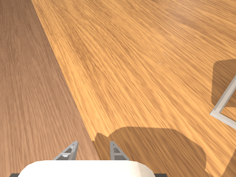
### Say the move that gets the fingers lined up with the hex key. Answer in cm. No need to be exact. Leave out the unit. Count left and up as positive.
-14, 3

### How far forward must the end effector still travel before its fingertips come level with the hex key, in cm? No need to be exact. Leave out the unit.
3

